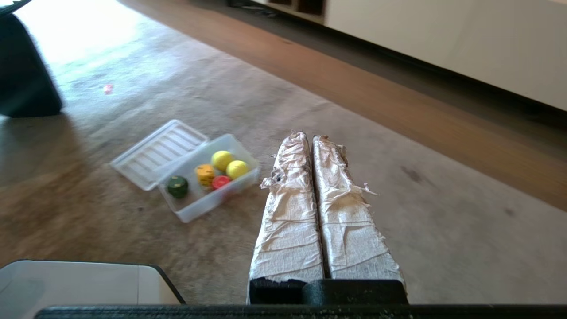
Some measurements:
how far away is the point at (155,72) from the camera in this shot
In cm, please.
128.8 cm.
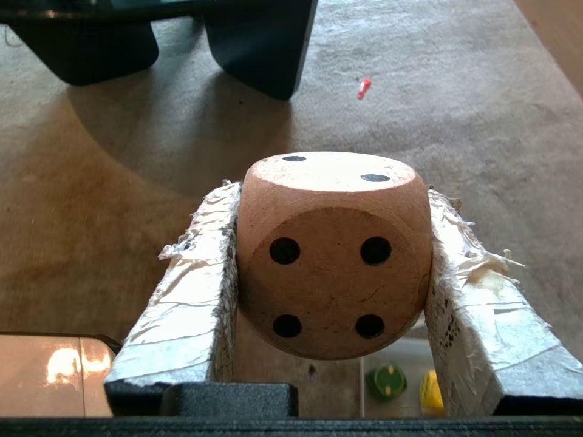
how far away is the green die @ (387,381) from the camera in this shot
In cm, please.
60.2 cm.
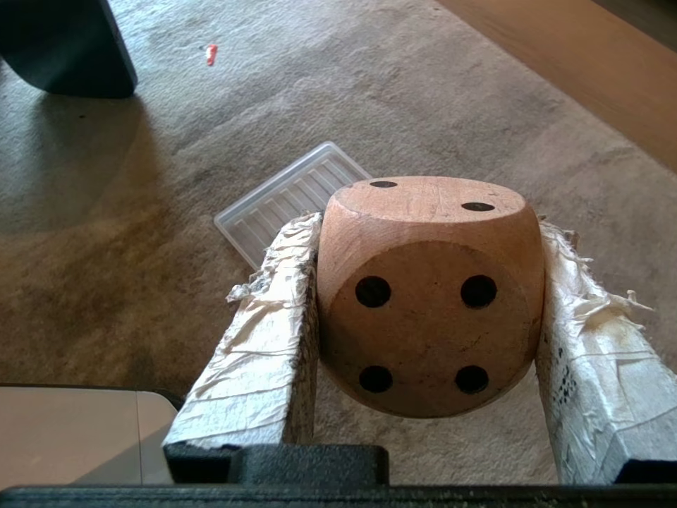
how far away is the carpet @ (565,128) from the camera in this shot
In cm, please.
89.1 cm.
